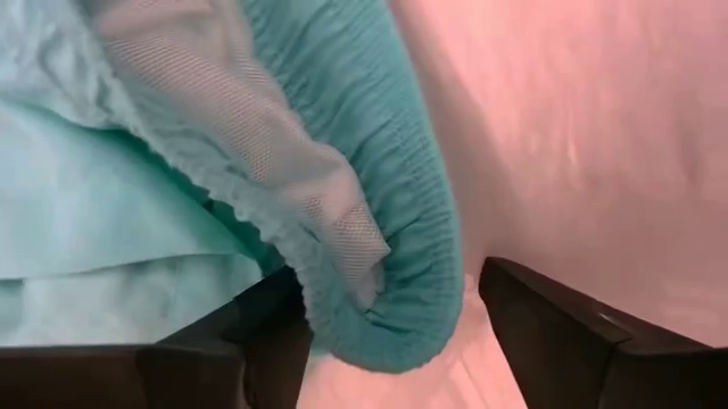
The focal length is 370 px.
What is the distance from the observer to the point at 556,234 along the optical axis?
9.3cm

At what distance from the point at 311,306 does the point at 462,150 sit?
0.06 meters

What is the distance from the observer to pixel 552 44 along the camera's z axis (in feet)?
0.28

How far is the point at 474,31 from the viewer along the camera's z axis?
93 mm

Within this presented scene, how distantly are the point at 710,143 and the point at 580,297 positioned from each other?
45mm

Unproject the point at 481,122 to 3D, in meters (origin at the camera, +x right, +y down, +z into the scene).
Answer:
(0.030, -0.022, 0.095)

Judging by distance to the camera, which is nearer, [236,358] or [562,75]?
[236,358]

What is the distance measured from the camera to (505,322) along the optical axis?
9.1 centimetres

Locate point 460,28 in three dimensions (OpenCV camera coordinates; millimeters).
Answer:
(24, -46, 94)

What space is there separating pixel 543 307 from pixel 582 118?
0.151ft

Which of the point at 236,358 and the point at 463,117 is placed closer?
the point at 236,358

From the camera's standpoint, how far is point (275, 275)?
8.8cm

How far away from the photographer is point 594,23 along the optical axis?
0.08m

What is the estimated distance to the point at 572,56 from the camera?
0.09 meters

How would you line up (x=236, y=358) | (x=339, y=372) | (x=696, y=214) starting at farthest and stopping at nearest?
(x=339, y=372)
(x=696, y=214)
(x=236, y=358)

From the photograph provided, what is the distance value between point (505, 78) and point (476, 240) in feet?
0.14

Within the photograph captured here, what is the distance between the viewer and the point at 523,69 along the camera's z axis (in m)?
0.09

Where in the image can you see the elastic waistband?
(427, 216)
